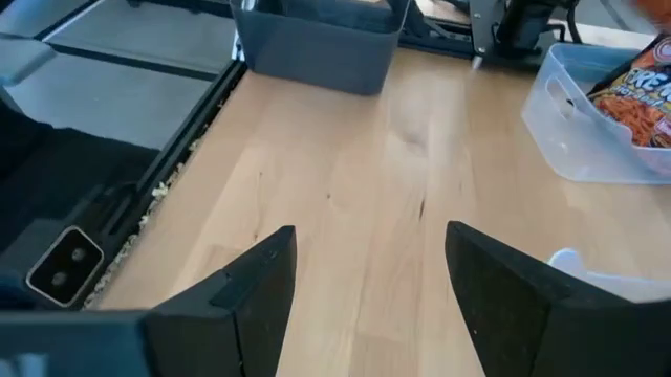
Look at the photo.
- Where does the dark Maruchan Fire packet near [630, 95] sit relative to the end effector, in its frame, along all three axes?
- Right 307 mm, then up 21 mm, then forward 277 mm
